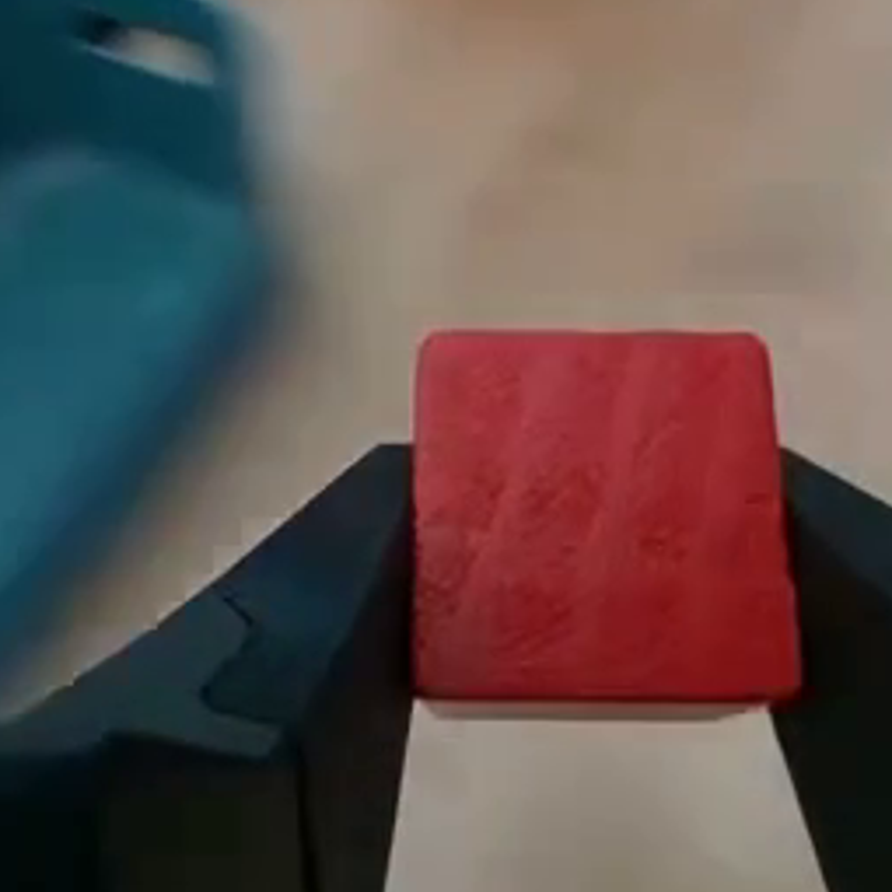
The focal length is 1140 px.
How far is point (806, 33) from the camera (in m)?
0.274
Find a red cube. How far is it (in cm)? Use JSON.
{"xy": [603, 519], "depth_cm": 8.9}
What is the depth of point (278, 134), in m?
0.274
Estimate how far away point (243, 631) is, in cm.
7.0
